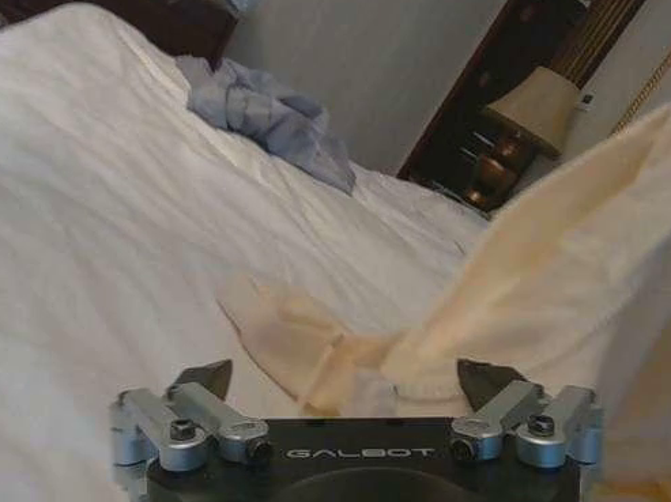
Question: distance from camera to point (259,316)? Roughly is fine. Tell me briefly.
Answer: Roughly 41 cm.

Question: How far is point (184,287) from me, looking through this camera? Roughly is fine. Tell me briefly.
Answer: It's roughly 42 cm from the lens.

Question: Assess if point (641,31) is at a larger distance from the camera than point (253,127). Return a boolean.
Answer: true

